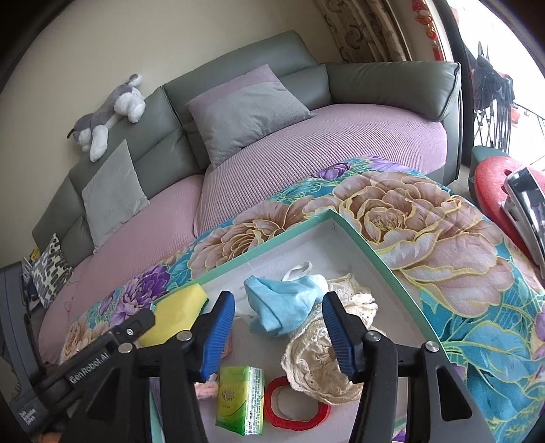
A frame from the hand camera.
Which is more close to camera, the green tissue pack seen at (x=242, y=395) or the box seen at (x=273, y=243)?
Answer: the green tissue pack
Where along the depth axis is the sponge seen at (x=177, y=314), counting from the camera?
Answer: approx. 19.9 centimetres
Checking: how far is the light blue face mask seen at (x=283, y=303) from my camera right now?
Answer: approx. 13.4 centimetres
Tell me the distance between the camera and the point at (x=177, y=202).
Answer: approx. 63.3 centimetres
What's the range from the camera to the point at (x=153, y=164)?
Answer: approx. 79.6 centimetres
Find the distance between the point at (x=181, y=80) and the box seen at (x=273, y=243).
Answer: approx. 104.8 centimetres
